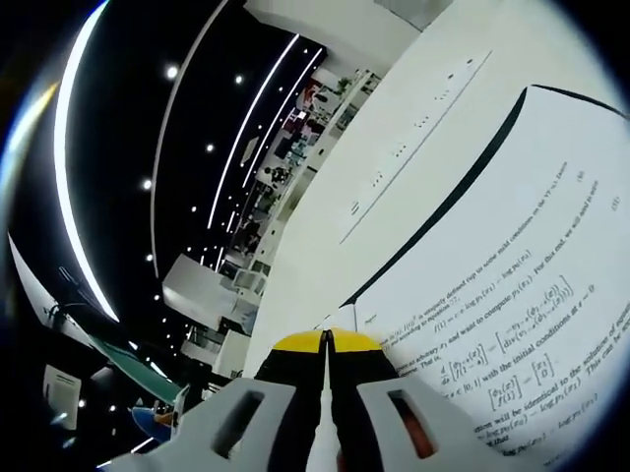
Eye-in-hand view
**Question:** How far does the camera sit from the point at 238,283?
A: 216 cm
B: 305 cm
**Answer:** B

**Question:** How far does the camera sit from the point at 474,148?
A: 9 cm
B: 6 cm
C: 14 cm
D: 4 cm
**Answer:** A

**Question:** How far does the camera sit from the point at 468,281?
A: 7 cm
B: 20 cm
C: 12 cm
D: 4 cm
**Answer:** A

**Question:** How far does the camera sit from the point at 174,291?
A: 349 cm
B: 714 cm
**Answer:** A

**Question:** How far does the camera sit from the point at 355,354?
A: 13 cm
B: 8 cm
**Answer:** B

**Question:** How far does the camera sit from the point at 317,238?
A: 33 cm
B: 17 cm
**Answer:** A

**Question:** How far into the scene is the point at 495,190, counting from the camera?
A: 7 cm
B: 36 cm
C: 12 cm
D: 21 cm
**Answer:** A

